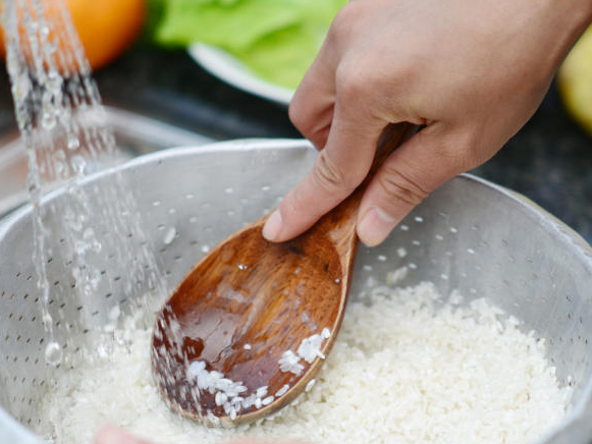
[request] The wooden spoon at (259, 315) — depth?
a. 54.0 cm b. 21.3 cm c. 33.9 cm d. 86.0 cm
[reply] a.
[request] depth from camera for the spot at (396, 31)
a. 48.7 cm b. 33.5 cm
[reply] a.
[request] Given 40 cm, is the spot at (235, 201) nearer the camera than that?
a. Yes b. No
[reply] b.
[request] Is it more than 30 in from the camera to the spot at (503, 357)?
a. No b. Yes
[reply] a.
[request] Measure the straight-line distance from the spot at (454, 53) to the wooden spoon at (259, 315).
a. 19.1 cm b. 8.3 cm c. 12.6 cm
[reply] c.
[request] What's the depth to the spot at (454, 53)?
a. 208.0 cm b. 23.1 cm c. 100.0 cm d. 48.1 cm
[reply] d.
